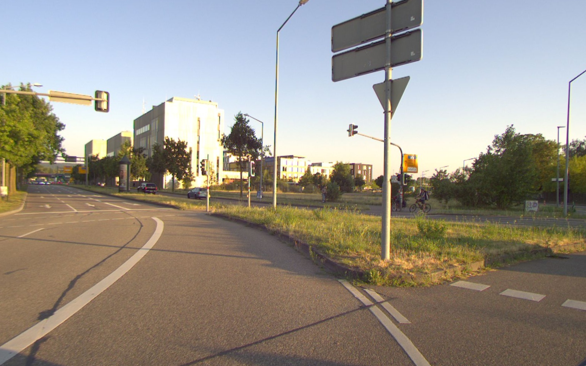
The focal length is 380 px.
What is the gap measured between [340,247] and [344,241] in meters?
0.71

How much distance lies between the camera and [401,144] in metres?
31.2

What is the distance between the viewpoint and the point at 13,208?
22599 millimetres

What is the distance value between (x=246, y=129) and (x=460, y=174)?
2574cm

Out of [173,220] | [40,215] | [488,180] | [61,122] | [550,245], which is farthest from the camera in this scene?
[61,122]

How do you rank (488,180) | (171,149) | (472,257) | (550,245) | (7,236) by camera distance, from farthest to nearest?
(171,149), (488,180), (7,236), (550,245), (472,257)

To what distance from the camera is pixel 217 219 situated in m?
17.6

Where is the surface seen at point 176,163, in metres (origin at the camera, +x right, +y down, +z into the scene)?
(-23.66, -3.91, 75.45)

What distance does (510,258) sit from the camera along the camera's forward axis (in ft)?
27.6

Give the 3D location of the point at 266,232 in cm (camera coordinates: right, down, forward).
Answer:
(-90, 159, 1256)

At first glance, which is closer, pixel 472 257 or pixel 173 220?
pixel 472 257

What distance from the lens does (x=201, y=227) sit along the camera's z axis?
46.6 feet

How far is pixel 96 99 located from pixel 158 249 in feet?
38.0

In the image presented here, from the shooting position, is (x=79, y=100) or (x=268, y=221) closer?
(x=268, y=221)

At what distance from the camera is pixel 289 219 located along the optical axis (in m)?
13.1

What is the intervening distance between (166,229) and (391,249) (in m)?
8.38

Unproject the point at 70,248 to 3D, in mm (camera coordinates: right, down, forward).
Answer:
(-5640, 1589, 9244)

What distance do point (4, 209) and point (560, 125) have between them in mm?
47241

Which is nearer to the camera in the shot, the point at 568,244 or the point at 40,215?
the point at 568,244

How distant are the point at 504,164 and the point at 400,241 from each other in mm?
32227

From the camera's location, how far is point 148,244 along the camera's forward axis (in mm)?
9851

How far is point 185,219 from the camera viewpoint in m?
16.8

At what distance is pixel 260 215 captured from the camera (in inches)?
656
